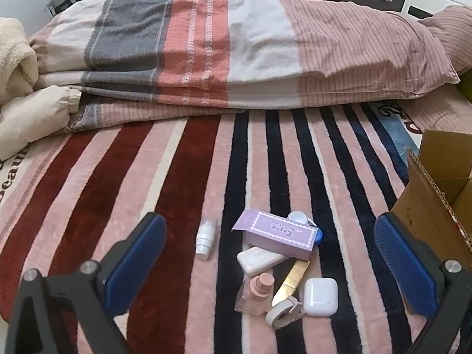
The breadth of the purple box at [268, 231] is about five centimetres.
The distance separating the purple box at [268, 231] and the tape roll at [286, 312] is roughly ten centimetres.
The estimated distance from the striped blanket at [190, 49] to the cardboard box at [447, 208] is fifty-four centimetres.
From the camera's viewpoint, the closer of the cardboard box at [447, 208] and the purple box at [268, 231] is the cardboard box.
Of the tape roll and the striped blanket at [190, 49], nearest the camera position is the tape roll.
